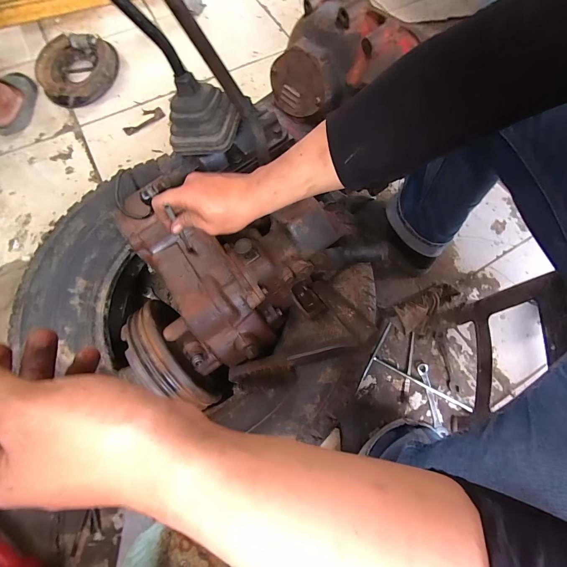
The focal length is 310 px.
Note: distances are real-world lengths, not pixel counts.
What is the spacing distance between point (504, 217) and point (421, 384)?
1.685 feet

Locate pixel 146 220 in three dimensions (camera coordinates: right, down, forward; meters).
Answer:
(-0.231, -0.106, 0.528)

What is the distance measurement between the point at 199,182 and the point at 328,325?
337mm

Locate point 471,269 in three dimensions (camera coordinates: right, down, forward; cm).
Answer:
(48.3, -3.6, 80.1)

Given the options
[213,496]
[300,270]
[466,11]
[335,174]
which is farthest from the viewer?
[466,11]

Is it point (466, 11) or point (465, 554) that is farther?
point (466, 11)

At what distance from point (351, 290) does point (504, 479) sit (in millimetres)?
397

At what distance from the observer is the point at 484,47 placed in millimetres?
242

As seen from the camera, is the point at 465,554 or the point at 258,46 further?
the point at 258,46

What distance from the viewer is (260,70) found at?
1112 millimetres

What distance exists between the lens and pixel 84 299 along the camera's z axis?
0.603m

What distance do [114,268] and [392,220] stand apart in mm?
622

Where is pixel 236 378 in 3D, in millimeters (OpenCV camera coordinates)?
(-83, 170, 560)

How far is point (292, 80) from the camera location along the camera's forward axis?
55.3 cm

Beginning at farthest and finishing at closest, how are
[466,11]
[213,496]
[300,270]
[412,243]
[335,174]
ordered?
[466,11] → [412,243] → [300,270] → [335,174] → [213,496]

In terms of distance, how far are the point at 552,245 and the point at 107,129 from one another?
1168 mm

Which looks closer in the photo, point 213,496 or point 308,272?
point 213,496

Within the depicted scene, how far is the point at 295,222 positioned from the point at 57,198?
30.42 inches

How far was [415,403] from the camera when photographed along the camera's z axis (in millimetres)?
686

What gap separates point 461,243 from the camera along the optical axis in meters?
0.829

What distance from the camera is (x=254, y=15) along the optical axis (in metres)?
1.236

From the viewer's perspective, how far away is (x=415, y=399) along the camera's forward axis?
68.8cm

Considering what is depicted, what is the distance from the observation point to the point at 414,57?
271 mm
